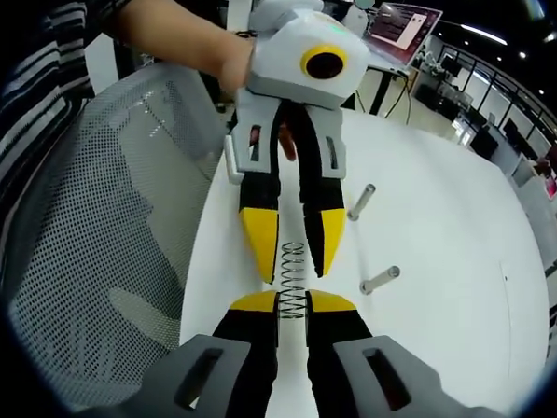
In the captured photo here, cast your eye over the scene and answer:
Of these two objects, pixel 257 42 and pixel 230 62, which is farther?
pixel 230 62

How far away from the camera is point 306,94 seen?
12.0cm

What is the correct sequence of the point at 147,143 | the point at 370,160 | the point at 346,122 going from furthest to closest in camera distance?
1. the point at 346,122
2. the point at 370,160
3. the point at 147,143

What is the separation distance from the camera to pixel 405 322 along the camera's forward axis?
6.52 inches

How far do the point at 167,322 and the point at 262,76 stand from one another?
0.25m

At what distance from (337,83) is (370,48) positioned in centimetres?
67.1

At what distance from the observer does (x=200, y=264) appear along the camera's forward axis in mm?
195

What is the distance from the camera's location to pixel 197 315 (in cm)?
16.2

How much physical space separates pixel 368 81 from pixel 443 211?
12.828ft

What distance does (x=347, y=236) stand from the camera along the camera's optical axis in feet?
0.76

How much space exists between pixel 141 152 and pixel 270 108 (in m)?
0.17

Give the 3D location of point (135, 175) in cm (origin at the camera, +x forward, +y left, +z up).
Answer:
(18.4, 16.6, 3.8)

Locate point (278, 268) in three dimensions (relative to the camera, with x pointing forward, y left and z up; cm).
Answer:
(20.2, 0.0, -6.2)

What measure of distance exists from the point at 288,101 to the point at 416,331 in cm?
27.5

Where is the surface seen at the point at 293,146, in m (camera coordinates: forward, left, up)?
(0.185, -0.014, 0.061)

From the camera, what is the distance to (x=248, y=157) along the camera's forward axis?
0.390 feet

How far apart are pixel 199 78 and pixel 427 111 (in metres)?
5.02

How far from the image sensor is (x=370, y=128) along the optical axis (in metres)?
0.41

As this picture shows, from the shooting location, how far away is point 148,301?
16.5 centimetres

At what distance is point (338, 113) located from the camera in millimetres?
142

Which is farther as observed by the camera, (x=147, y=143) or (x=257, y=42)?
(x=147, y=143)

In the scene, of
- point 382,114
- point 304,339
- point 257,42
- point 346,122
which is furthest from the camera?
point 382,114
